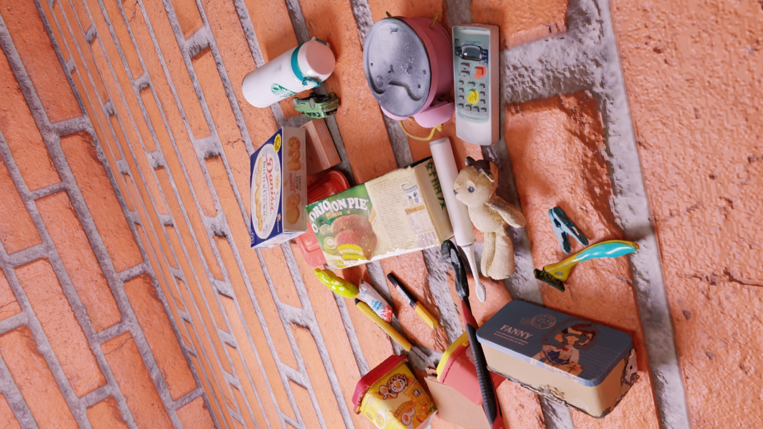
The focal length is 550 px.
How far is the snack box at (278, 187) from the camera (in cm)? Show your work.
Opposite edges: (279, 128), (279, 244)
Actual size across the line of sight ≈ 20.3 cm
Size in pixels = 244 - 128 = 116 px
Distance from the camera = focal length · actual size / size in pixels = 550 · 20.3 / 116 = 96.2 cm
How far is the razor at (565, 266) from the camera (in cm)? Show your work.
Opposite edges: (543, 281), (636, 242)
Actual size across the line of sight ≈ 10.8 cm
Size in pixels = √((636 - 543)² + (281 - 242)²) = 101 px
Distance from the camera = focal length · actual size / size in pixels = 550 · 10.8 / 101 = 58.8 cm
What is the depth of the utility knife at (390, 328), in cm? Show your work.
Opposite edges: (354, 299), (425, 362)
Actual size across the line of sight ≈ 17.0 cm
Size in pixels = √((425 - 354)² + (362 - 299)²) = 95 px
Distance from the camera = focal length · actual size / size in pixels = 550 · 17.0 / 95 = 98.4 cm
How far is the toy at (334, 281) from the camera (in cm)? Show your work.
Opposite edges: (314, 270), (357, 296)
Actual size across the line of sight ≈ 9.3 cm
Size in pixels = √((357 - 314)² + (296 - 270)²) = 50 px
Distance from the camera = focal length · actual size / size in pixels = 550 · 9.3 / 50 = 102.3 cm
